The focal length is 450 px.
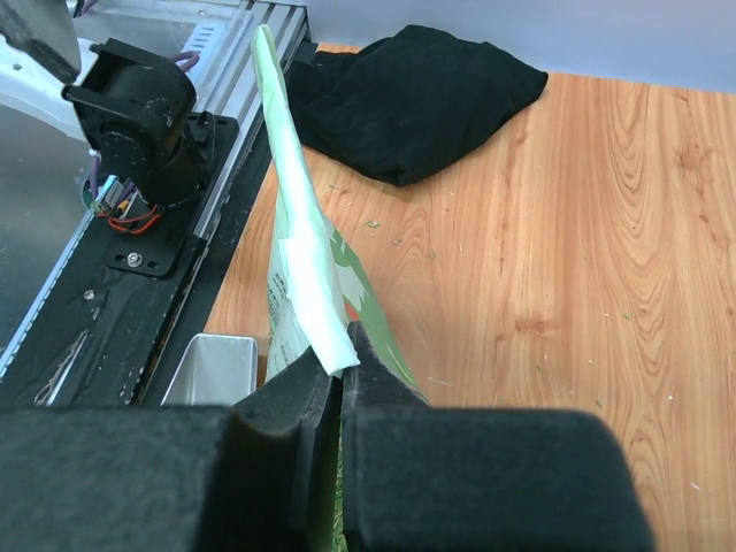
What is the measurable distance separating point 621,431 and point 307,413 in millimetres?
361

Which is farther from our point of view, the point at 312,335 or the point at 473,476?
the point at 312,335

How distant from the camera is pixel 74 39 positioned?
0.323 metres

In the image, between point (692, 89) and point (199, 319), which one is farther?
point (692, 89)

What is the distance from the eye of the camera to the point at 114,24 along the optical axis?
1.935 ft

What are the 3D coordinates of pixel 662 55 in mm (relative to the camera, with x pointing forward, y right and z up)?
(522, 352, 256)

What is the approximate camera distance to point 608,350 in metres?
0.378

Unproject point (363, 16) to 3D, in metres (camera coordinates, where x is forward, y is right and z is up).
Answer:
(0.580, -0.001, 0.335)

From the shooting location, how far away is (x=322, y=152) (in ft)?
1.561

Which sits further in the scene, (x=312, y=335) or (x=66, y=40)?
(x=66, y=40)

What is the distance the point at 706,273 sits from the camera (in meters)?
0.405

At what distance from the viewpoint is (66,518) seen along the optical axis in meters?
0.029

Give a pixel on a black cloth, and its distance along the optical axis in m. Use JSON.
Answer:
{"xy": [415, 91], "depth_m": 0.452}

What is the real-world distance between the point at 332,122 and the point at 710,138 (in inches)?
15.79

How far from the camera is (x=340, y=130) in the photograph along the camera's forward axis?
440 mm

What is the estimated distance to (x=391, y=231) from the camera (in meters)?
0.437

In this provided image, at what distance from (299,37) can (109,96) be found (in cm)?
33.5

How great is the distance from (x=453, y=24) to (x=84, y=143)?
1.516 ft
